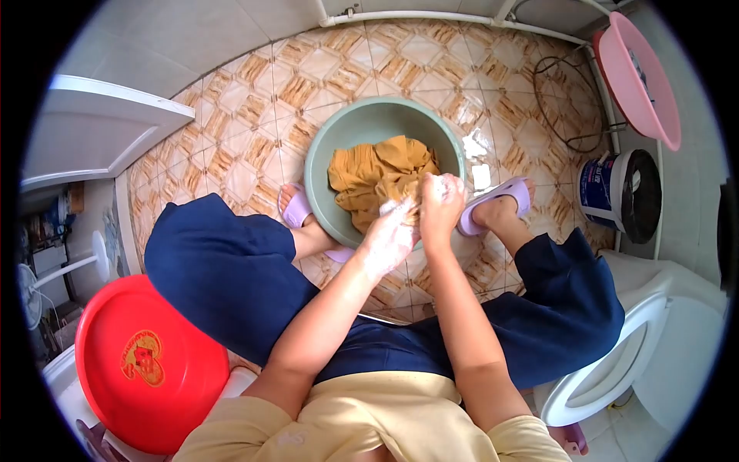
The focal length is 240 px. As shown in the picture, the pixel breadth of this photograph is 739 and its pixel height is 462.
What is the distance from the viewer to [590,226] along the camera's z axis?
59.9 cm

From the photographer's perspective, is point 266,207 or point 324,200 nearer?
point 324,200

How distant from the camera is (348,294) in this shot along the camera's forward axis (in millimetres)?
339

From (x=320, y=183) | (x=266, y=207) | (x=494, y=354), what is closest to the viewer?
(x=494, y=354)

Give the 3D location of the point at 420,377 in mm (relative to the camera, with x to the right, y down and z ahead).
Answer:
(64, 203, 298)

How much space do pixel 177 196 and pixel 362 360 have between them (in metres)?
0.869

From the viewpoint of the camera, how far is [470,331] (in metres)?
0.308

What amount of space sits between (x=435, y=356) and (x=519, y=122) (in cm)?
66.7

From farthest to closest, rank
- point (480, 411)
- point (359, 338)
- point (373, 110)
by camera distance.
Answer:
point (373, 110) > point (359, 338) > point (480, 411)

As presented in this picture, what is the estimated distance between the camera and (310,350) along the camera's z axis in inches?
11.67

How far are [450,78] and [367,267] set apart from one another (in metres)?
0.578

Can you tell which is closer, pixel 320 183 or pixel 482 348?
pixel 482 348

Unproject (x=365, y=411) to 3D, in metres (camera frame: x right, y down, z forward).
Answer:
(-0.011, 0.179, 0.197)

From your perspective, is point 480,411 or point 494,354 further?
point 494,354

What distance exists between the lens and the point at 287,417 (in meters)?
0.177

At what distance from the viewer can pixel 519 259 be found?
424mm

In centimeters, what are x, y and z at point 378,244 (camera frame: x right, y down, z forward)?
(0.3, 0.9, 34.4)

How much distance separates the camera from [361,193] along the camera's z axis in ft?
1.848

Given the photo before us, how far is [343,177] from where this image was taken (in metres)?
0.532

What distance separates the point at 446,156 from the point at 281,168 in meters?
0.448

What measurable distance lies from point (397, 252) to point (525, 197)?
43.2 centimetres

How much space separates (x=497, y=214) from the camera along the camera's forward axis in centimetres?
52.2

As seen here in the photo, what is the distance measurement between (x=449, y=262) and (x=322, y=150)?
1.174 ft
